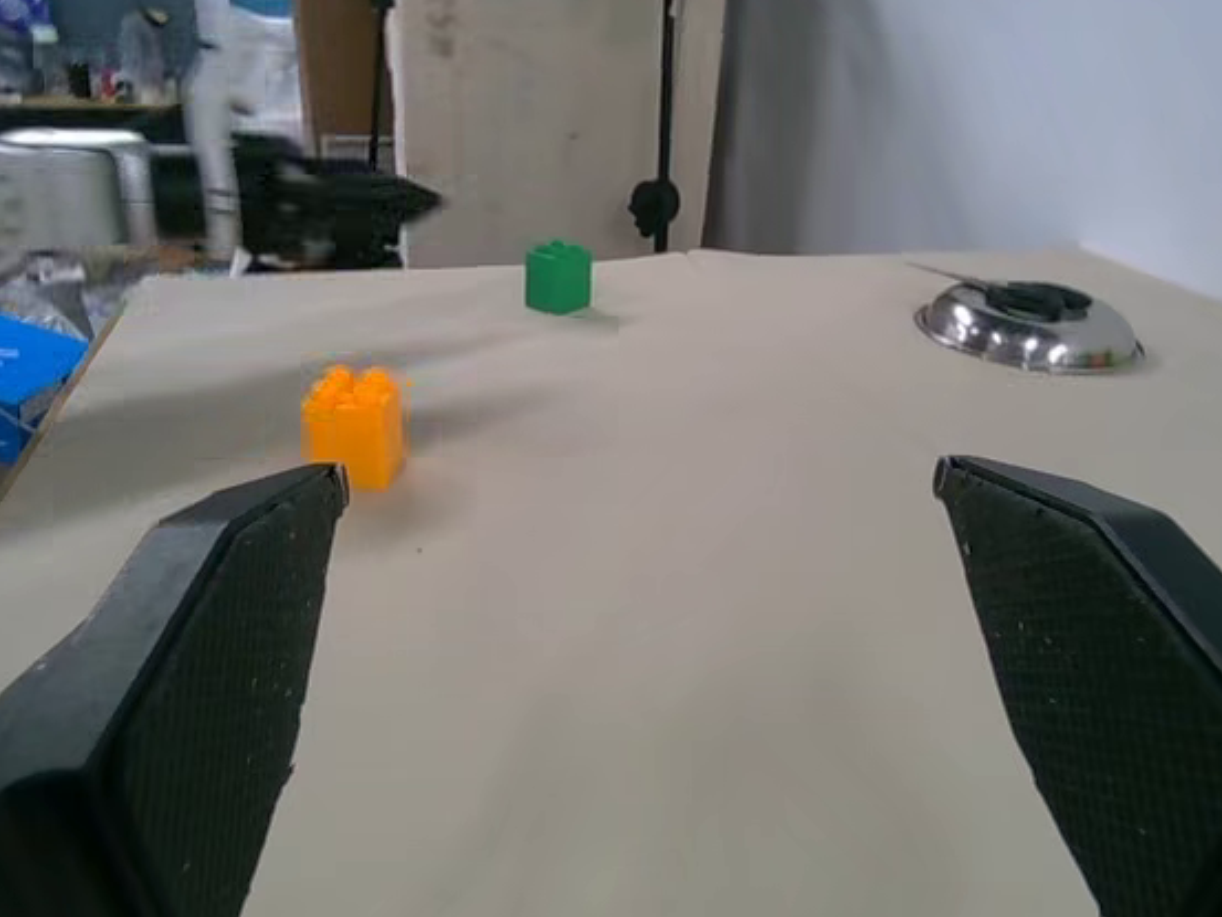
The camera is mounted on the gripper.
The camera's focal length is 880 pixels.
The horizontal direction the green cube at 557,268 must move in the image to reach the orange-yellow cube at 356,416 is left.
Looking at the image, the orange-yellow cube at 356,416 is positioned relative to the green cube at 557,268 in this vertical direction: down.
